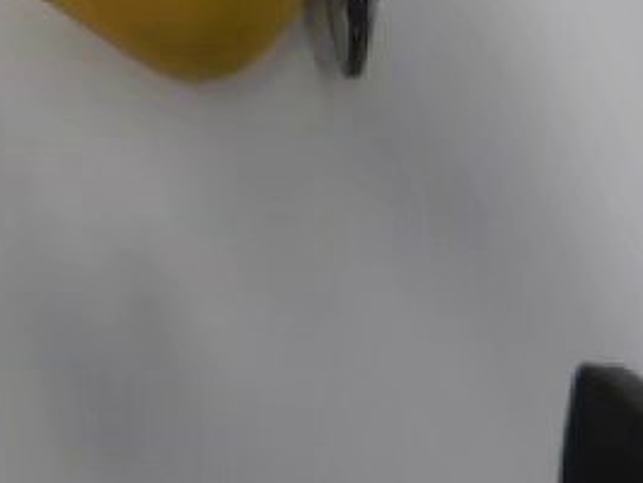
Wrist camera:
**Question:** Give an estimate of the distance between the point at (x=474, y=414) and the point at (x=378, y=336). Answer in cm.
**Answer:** 2.7 centimetres

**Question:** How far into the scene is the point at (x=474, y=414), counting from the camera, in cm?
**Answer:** 24.9 centimetres

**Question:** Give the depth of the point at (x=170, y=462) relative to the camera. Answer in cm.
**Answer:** 23.5 centimetres

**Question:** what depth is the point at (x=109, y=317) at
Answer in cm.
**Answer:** 22.4 centimetres

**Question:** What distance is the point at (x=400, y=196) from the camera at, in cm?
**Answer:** 23.2 centimetres

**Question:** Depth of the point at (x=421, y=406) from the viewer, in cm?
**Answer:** 24.6 centimetres

